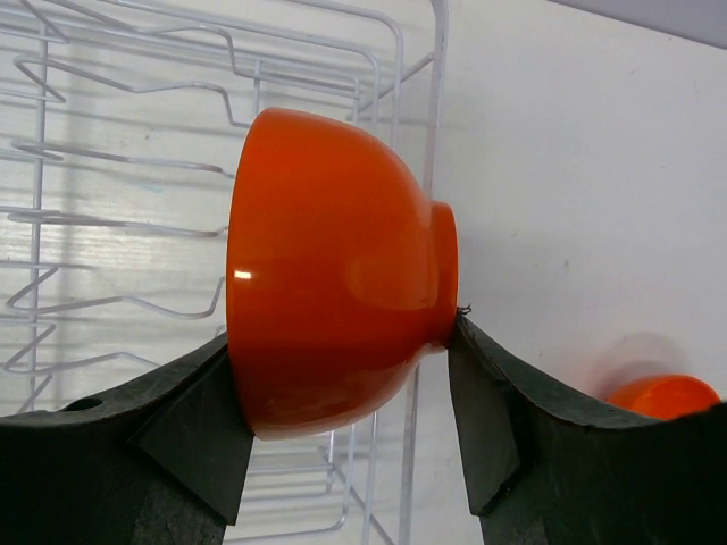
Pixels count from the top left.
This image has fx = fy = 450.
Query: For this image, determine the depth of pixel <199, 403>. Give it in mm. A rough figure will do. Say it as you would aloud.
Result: ninety millimetres
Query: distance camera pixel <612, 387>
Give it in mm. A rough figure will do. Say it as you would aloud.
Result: three hundred seventy-nine millimetres
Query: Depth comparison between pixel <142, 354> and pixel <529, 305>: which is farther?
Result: pixel <529, 305>
